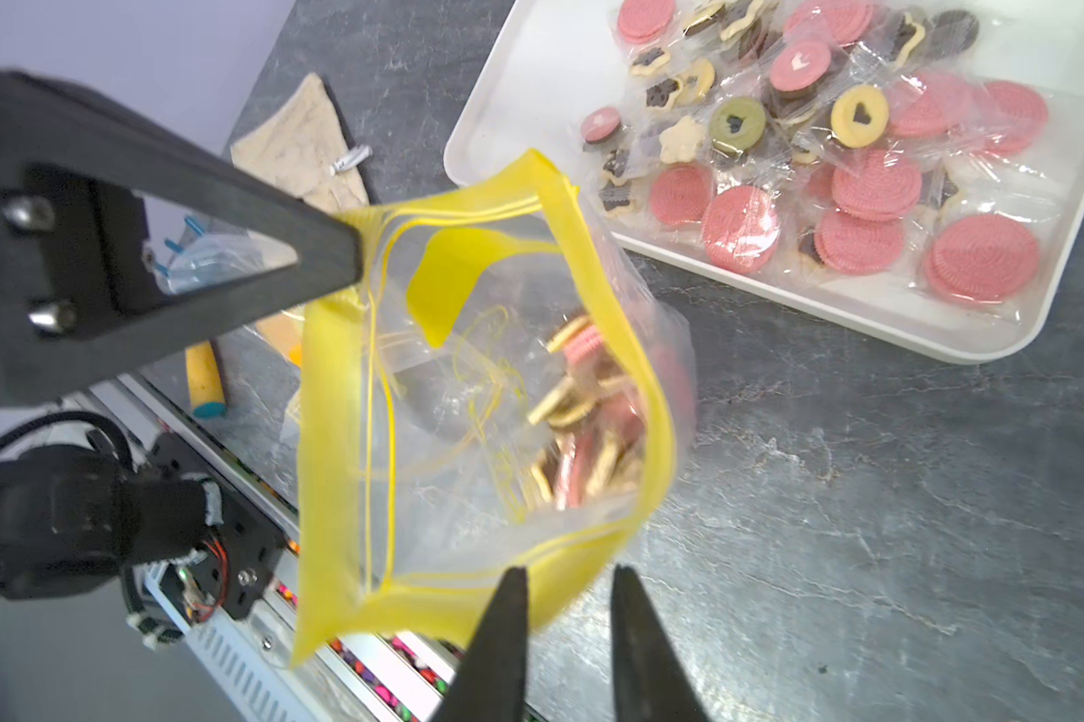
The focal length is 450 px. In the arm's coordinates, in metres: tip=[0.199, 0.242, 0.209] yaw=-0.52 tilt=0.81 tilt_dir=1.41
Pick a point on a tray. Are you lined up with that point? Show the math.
Tray: pixel (1073, 3)
Where the gripper would land, going straight down: (566, 597)
Gap right in the picture ≈ 0.236 m
Gap up in the picture ≈ 0.264 m
Picture right, in the arm's axes = (cos(yaw), sin(yaw)) = (cos(-0.52), sin(-0.52)) = (0.868, -0.497)
Picture up, in the arm's axes = (-sin(yaw), cos(yaw)) = (0.497, 0.868)
Move = gap right × picture right + gap up × picture up = 0.236 × (0.868, -0.497) + 0.264 × (0.497, 0.868) = (0.336, 0.112) m
Goal = tip + move = (0.199, 0.242) + (0.336, 0.112) = (0.535, 0.354) m
Distance to move = √(0.336² + 0.112²) = 0.354 m
Lined up (within 0.02 m)? 0.354 ≥ 0.02, so no
